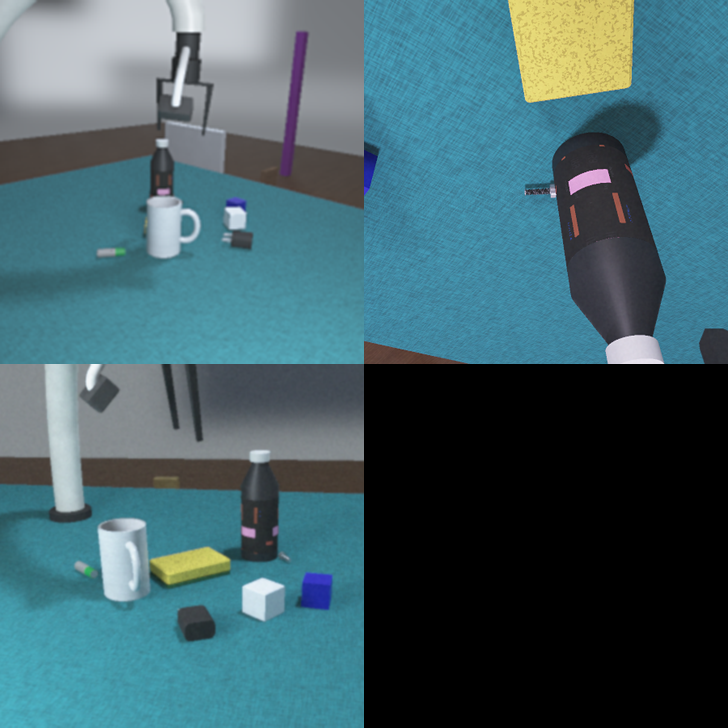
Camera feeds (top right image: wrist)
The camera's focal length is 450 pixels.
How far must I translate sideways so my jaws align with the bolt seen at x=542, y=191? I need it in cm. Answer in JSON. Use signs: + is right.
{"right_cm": 1.0}

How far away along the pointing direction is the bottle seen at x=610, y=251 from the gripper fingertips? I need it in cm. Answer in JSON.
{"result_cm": 12.0}

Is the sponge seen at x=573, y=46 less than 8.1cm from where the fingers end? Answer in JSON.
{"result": false}

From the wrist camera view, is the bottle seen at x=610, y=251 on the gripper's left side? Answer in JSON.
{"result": false}

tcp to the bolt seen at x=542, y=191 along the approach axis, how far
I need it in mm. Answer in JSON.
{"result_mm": 229}

